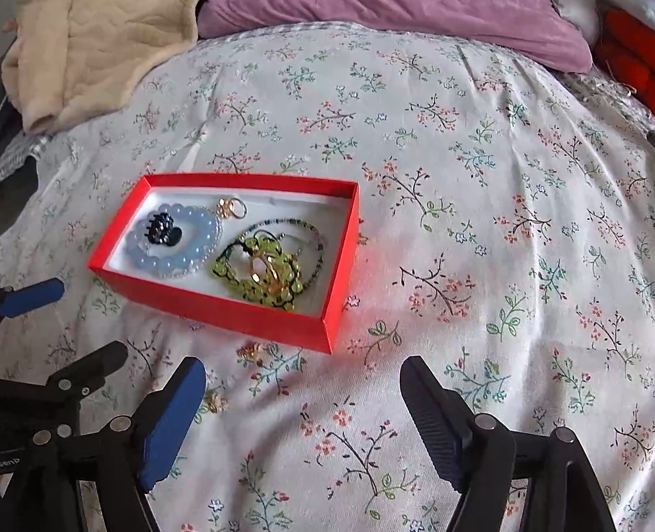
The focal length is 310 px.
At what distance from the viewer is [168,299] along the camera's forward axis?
0.584 feet

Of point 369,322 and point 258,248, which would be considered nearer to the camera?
point 258,248

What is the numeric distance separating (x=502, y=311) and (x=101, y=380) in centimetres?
25.1

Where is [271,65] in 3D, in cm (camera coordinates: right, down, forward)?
(-6.6, -25.8, 32.4)

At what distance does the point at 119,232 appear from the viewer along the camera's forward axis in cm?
19.9

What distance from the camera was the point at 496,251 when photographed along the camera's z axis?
0.671 ft

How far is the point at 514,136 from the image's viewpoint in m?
0.256

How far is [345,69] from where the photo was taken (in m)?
0.308

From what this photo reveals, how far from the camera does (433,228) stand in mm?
223

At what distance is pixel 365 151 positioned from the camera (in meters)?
0.265

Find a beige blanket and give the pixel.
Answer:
[115, 30]

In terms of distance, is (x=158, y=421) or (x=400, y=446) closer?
(x=158, y=421)

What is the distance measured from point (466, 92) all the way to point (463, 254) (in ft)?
0.687

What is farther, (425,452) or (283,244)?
(283,244)

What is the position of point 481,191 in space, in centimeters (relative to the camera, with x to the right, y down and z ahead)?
(13.2, -6.4, 23.2)

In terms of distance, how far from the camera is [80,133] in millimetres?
392

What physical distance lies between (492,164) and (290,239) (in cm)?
20.2

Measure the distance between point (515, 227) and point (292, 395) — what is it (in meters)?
0.208
